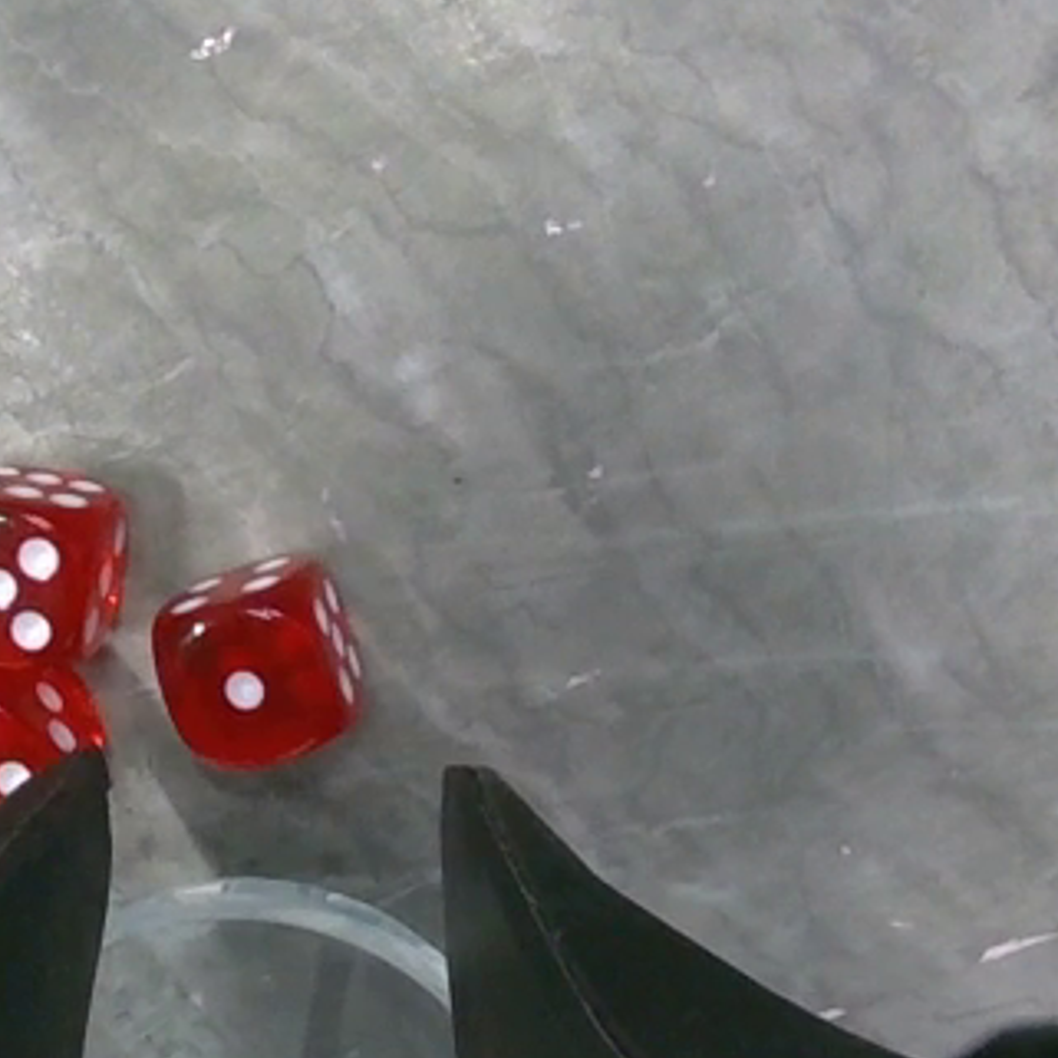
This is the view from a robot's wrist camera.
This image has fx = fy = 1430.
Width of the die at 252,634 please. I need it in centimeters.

Approximately 2.1 cm

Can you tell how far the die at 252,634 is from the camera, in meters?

Approximately 0.147 m

